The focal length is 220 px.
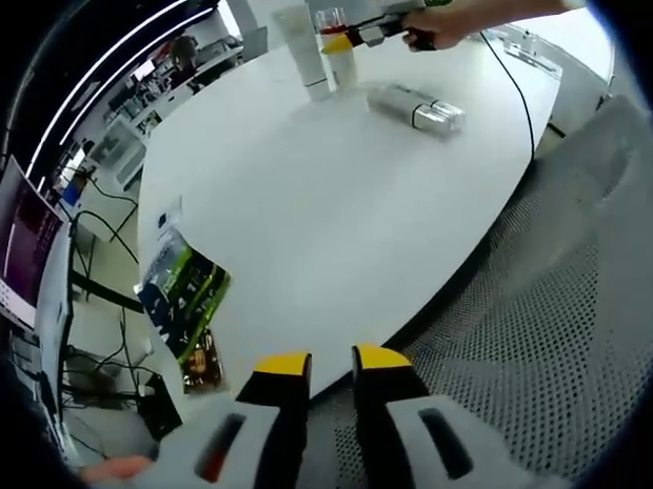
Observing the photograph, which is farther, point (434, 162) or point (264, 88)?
point (264, 88)

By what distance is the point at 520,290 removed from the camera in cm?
13.2

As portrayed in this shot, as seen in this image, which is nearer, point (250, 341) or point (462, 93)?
point (250, 341)

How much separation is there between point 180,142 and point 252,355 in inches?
21.53

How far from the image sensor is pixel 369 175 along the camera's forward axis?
0.744 ft

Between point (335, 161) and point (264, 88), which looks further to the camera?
point (264, 88)

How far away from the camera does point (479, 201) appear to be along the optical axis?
18.2 cm

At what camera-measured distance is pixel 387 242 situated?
18.8cm

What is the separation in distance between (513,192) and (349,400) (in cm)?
26.3

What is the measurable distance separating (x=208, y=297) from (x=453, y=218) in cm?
25.5

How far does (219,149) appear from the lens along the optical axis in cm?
33.9

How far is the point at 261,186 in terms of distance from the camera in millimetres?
259

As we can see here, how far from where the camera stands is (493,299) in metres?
0.141

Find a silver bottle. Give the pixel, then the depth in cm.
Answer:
(417, 107), 22.5 cm

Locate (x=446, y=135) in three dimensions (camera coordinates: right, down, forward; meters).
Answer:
(0.153, -0.142, 0.232)

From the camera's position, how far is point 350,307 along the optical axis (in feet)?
0.559

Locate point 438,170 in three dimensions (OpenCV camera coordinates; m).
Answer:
(0.121, -0.080, 0.209)

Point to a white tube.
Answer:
(299, 36)

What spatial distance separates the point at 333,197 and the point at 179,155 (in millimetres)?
415

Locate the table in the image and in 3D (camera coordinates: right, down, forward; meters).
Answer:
[308,204], at (-0.019, -0.041, 0.227)
